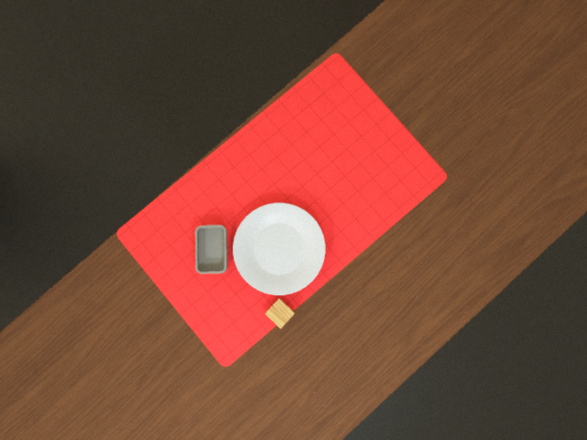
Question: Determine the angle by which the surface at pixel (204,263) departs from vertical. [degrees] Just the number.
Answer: 90

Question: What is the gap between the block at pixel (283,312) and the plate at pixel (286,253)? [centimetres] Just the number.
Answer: 0.8

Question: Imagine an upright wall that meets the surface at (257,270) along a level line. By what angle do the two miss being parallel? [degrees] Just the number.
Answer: 67

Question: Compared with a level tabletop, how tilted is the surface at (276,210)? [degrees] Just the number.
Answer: 28

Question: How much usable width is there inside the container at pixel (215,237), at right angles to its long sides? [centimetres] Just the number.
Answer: 5.9

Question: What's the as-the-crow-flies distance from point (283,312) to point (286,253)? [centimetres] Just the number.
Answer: 12.9

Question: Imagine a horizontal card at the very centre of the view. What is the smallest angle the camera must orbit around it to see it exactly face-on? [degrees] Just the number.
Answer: 6

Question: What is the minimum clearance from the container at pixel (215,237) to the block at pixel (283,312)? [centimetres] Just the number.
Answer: 12.7

